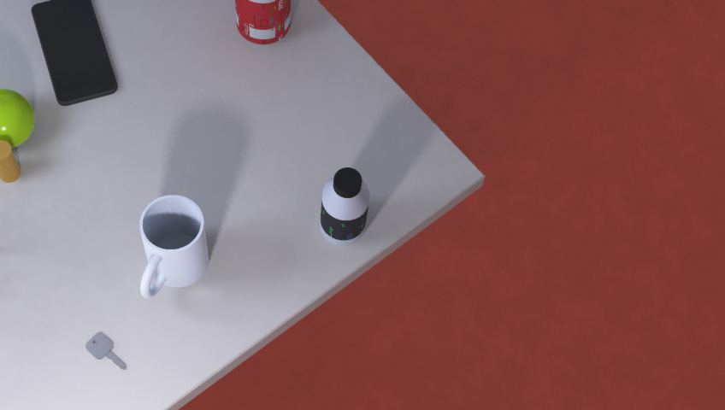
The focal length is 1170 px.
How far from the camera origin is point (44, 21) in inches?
55.44

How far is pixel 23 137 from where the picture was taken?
1.311 metres

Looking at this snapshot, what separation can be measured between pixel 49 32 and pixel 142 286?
383mm

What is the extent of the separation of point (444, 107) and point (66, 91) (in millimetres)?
1104

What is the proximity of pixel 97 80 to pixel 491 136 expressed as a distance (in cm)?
110.2

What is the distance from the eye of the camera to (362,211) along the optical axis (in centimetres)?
125.0

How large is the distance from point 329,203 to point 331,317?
0.909 meters

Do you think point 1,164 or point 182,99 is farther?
point 182,99

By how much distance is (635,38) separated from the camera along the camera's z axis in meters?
2.449

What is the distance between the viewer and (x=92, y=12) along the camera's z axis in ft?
4.655

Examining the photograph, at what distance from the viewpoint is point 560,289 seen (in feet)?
7.155

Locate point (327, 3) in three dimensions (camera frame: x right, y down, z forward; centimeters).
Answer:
(-7.2, -42.1, 243.7)

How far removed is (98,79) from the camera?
1.377 meters

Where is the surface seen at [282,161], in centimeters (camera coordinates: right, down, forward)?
(-9.3, -5.1, 135.4)

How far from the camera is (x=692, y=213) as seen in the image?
7.453 ft

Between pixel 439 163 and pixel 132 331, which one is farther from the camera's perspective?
pixel 439 163

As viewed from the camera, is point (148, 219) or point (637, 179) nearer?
point (148, 219)

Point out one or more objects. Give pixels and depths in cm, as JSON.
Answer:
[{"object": "mug", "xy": [173, 232], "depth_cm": 129.5}, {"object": "key", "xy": [103, 349], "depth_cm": 123.5}, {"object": "phone", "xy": [73, 50], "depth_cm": 139.3}, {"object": "bottle", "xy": [344, 207], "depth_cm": 123.6}]
